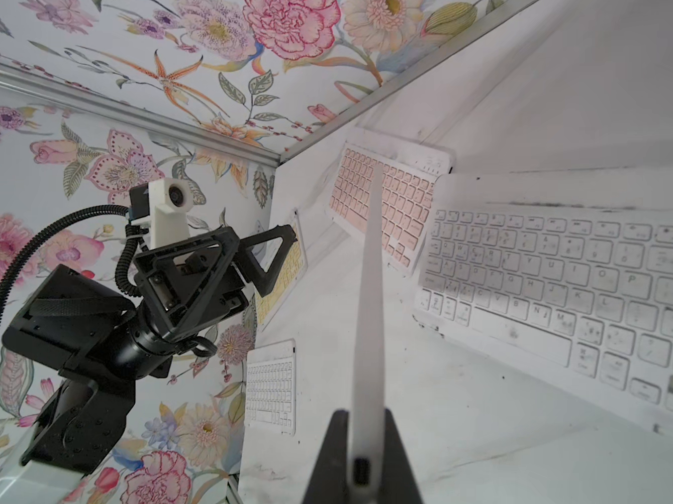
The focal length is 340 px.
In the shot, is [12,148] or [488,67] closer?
[488,67]

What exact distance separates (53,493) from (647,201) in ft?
1.676

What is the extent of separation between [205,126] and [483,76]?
63.9 centimetres

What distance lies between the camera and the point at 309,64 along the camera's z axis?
1.743ft

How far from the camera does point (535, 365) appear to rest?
0.877 ft

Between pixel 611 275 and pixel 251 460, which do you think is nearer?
pixel 611 275

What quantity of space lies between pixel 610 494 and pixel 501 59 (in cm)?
35.7

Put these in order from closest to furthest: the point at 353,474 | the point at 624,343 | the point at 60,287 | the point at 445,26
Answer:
the point at 353,474, the point at 624,343, the point at 60,287, the point at 445,26

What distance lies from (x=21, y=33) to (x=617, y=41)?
2.585 feet

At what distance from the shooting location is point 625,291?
21.6 cm

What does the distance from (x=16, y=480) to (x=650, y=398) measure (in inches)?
18.59

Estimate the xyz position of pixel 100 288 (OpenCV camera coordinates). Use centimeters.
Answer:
(-21.2, 3.0, 32.2)

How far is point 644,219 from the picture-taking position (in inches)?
8.35

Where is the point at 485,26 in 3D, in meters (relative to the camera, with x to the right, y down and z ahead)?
(0.171, -0.241, 0.365)

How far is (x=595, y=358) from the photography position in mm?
229

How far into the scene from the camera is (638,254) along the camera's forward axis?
211 millimetres

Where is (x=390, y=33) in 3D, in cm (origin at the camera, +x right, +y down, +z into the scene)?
(7.4, -27.4, 44.0)

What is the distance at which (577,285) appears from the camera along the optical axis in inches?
9.56

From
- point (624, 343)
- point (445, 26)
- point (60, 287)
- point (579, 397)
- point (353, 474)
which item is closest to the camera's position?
point (353, 474)

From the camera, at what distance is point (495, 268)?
30.6 cm

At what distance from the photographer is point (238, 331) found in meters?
0.863

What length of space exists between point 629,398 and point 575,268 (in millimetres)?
85

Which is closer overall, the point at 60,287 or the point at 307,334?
the point at 60,287
